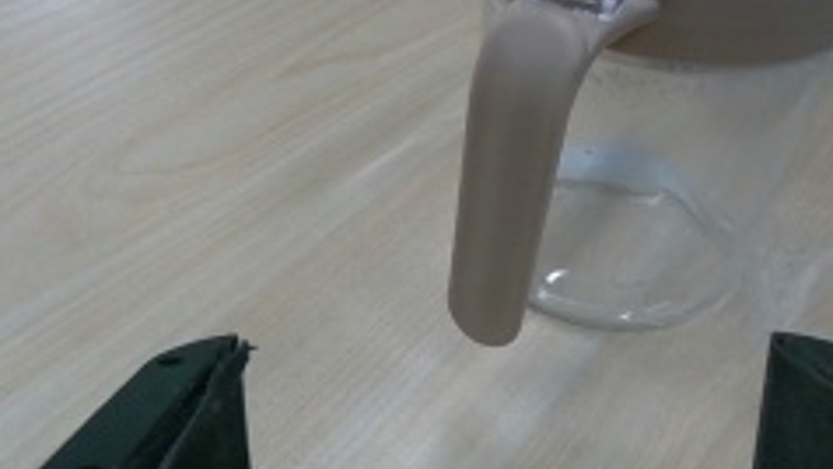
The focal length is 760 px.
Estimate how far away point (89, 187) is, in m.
0.23
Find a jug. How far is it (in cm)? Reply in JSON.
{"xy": [684, 8], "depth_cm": 13.1}
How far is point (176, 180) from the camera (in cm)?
23.2
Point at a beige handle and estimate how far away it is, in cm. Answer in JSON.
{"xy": [544, 36], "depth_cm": 12.2}
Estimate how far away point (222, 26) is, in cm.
29.5
